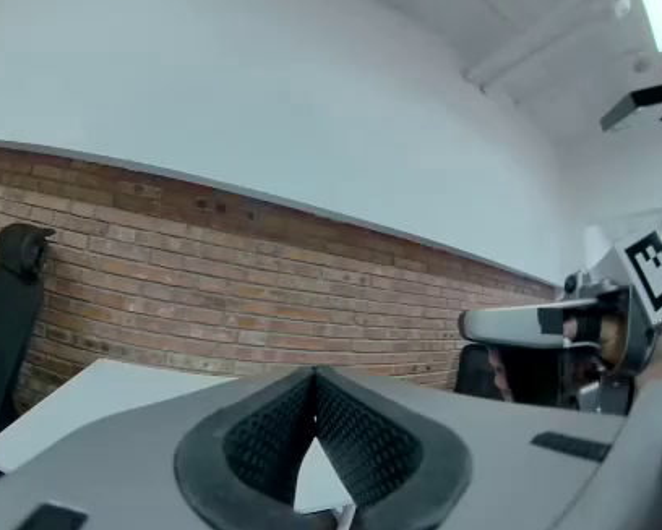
Question: Tell me how far into the scene the spot at pixel (286, 115) sits, measured from the camera. Report lengths in metres. Answer in JSON.
Answer: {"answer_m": 0.846}

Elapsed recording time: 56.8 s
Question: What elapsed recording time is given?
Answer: 56.8 s

Question: is the point near (107, 397) closer than 0.2 m to the camera
Answer in JSON.
Answer: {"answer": false}

Question: Of the spot at pixel (320, 371) and the spot at pixel (393, 81), which sits deeper in the scene? Answer in JSON.
Answer: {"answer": "spot at pixel (393, 81)"}

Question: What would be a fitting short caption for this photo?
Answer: Gripper view of a workspace

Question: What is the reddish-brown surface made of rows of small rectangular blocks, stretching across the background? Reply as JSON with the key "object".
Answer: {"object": "brick wall"}

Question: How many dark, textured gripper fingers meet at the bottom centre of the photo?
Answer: Two

